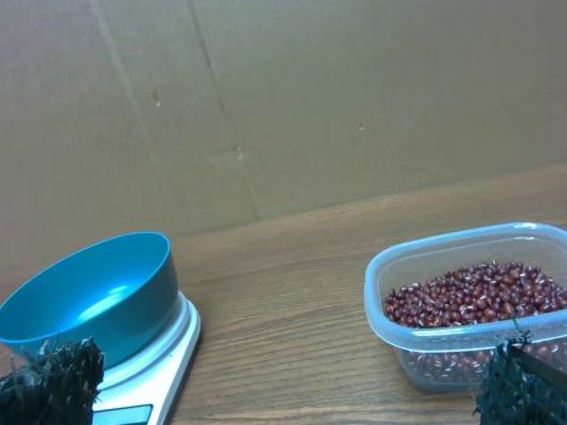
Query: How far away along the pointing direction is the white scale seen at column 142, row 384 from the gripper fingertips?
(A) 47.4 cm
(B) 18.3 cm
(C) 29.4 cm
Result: (B) 18.3 cm
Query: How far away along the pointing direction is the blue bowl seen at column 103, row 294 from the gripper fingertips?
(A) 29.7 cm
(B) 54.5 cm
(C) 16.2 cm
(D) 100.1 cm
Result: (A) 29.7 cm
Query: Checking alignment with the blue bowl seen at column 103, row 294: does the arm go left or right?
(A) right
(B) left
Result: (B) left
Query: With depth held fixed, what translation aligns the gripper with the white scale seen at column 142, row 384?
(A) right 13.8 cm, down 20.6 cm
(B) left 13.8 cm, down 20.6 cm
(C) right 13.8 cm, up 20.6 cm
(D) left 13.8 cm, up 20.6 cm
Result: (B) left 13.8 cm, down 20.6 cm
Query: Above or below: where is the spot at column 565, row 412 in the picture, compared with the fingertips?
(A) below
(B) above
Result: (A) below
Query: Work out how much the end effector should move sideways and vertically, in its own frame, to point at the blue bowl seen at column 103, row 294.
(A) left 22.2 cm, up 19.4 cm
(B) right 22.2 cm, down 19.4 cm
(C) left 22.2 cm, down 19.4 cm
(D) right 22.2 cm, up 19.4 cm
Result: (C) left 22.2 cm, down 19.4 cm
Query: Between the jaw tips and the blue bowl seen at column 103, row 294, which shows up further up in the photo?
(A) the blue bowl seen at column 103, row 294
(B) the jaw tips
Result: (A) the blue bowl seen at column 103, row 294
